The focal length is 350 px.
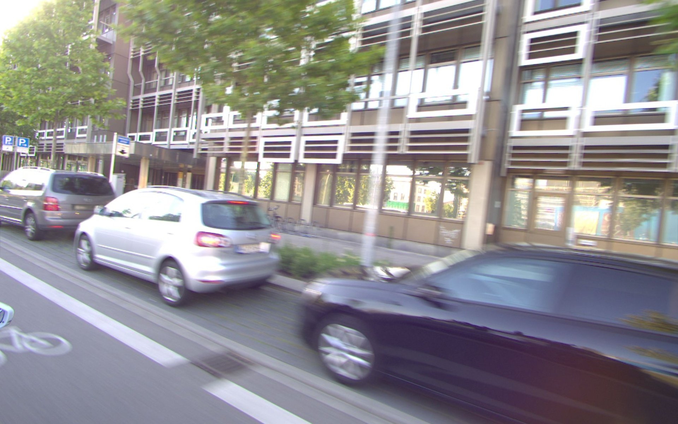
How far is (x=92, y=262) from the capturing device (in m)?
6.01

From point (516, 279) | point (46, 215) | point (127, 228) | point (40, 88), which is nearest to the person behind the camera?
point (516, 279)

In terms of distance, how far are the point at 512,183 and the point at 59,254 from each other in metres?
14.4

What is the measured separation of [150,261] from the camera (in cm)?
505

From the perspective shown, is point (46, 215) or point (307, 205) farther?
point (307, 205)

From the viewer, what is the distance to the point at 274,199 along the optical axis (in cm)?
1759

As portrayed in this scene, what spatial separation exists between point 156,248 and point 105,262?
149 cm

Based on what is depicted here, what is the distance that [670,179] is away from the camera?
1116cm

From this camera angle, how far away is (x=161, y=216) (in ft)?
18.1

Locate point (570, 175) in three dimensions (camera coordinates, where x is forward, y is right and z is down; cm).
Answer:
(1269, 839, -160)

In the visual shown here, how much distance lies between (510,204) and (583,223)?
247cm

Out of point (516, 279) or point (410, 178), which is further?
point (410, 178)

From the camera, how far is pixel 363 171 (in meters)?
16.1

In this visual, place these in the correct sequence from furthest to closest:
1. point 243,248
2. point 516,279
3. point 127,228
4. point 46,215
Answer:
1. point 46,215
2. point 127,228
3. point 243,248
4. point 516,279

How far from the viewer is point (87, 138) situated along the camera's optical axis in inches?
1090

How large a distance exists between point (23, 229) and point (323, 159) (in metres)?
10.6

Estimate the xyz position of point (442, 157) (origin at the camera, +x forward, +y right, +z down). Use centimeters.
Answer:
(1266, 372, -224)

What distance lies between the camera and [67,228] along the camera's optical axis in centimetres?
816

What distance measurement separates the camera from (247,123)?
8369 mm

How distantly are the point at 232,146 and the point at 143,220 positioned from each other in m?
13.4

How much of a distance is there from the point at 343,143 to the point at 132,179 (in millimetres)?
24527

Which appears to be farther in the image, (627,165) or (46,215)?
(627,165)

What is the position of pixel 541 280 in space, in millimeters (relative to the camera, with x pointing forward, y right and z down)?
(3226, 1859, 528)
